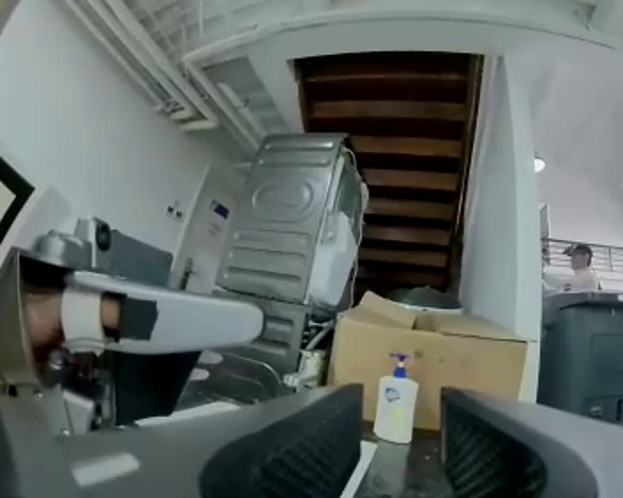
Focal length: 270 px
Q1. Find the depth of the bottle located at (x=397, y=403). Tell me briefly.
A1. Around 0.51 metres.

Q2. Is point (x=555, y=242) more distant from the camera than 2 metres? Answer yes or no.
A2. yes

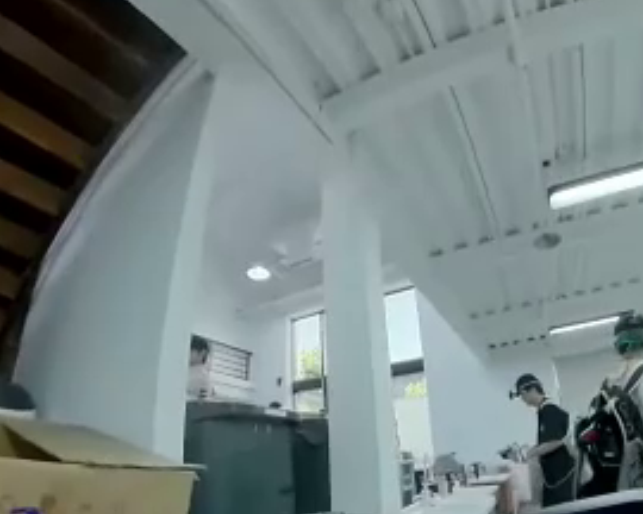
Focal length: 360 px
Q3. Find the depth of point (x=165, y=331). Tell me briefly.
A3. Around 0.94 metres.

Q4. Is point (x=113, y=377) more distant from the camera than 2 metres? Answer yes or no.
A4. no

